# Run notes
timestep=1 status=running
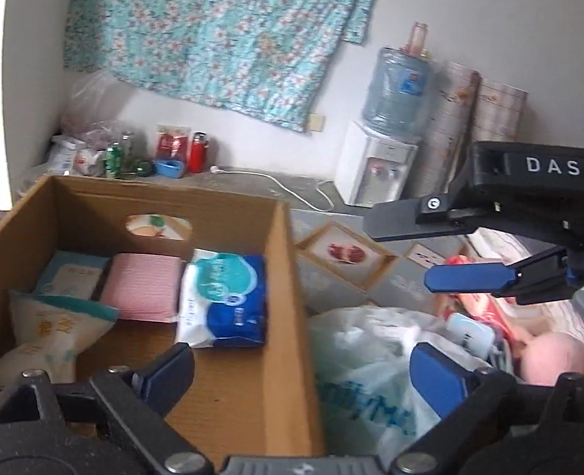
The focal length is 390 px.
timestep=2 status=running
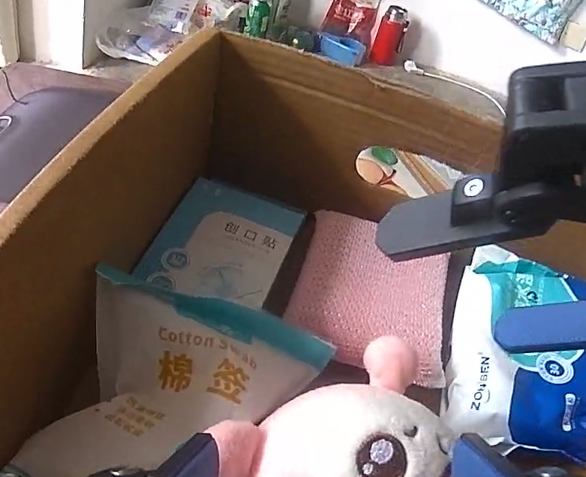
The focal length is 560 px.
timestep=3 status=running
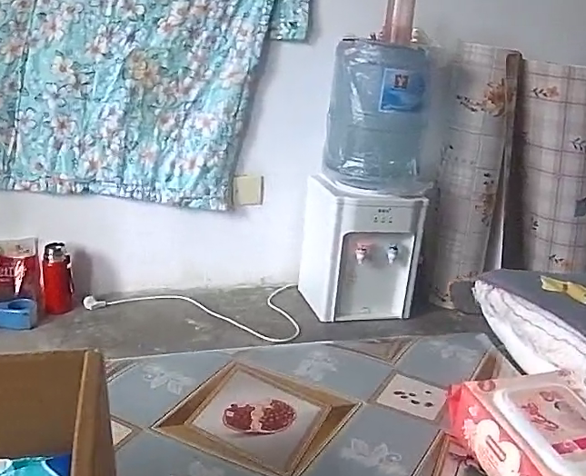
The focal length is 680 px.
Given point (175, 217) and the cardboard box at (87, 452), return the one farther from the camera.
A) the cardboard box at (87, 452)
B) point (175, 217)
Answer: B) point (175, 217)
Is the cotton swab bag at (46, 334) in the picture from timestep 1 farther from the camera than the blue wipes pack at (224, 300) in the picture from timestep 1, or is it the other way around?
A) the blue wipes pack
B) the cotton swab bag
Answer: A) the blue wipes pack
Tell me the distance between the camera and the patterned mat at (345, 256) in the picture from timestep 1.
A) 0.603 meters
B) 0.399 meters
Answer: A) 0.603 meters
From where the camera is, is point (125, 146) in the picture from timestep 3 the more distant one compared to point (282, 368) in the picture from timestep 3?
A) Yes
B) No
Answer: A) Yes
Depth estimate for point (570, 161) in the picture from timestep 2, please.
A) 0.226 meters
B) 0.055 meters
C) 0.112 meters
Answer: C) 0.112 meters
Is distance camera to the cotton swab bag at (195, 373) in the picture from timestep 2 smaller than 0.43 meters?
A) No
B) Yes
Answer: B) Yes
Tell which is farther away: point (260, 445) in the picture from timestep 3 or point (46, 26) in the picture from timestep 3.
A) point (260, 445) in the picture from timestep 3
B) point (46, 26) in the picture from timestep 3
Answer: B) point (46, 26) in the picture from timestep 3
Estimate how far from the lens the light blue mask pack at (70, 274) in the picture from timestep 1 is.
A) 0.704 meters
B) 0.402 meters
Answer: B) 0.402 meters
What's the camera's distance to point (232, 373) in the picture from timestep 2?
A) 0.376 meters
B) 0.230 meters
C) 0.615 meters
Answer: B) 0.230 meters
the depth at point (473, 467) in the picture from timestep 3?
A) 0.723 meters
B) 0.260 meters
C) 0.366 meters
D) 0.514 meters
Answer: D) 0.514 meters
